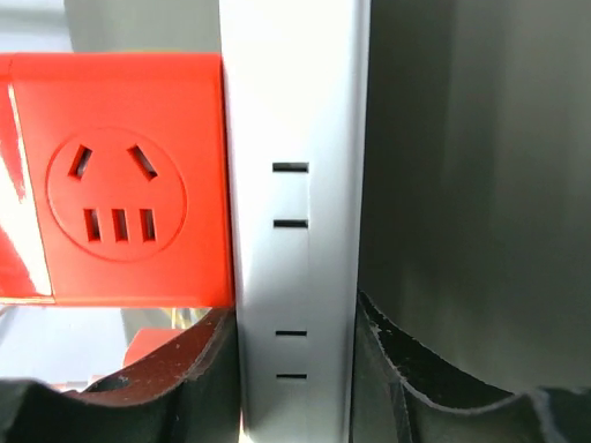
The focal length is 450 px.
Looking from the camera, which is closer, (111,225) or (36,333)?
(111,225)

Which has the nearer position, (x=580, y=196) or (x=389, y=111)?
(x=580, y=196)

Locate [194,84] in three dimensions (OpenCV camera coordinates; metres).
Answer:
(-0.021, -0.029, 0.097)

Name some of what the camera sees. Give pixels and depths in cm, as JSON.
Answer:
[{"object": "red cube adapter", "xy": [114, 208], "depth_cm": 10.4}, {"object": "white power strip", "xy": [292, 128], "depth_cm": 9.7}]

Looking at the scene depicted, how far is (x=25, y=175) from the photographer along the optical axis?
0.333 ft

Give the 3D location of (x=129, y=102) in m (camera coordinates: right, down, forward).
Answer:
(-0.035, -0.025, 0.097)

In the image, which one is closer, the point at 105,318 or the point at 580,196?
the point at 580,196

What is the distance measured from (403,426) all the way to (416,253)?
8.7 centimetres

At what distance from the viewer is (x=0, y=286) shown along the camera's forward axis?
110 millimetres

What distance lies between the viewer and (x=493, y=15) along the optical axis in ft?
0.363

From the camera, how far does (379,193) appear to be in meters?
0.158

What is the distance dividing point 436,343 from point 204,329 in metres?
0.079

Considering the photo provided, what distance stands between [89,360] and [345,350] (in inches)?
33.00

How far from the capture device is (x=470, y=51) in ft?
0.387

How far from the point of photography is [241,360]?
115 mm

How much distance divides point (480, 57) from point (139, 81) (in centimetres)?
8.4

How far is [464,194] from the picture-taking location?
0.126 metres

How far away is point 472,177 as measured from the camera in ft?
0.404
